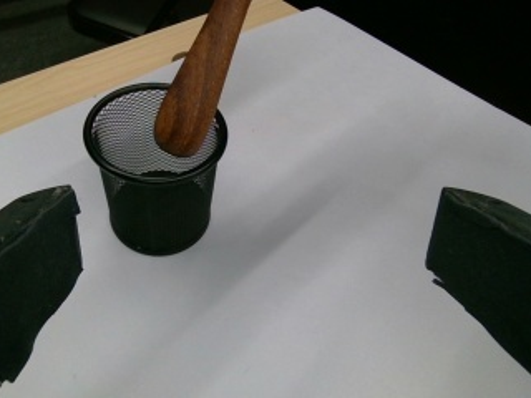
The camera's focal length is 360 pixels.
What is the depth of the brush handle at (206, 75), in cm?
18.4
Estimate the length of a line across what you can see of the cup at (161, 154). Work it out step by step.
Physical size ≈ 12.4 cm
Endpoints: (139, 84), (191, 244)
Apparent size = sqrt((191 - 139)^2 + (244 - 84)^2) = 168 px
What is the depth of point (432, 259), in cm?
8.9
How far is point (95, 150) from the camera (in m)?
0.215
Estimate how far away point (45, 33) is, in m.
1.519
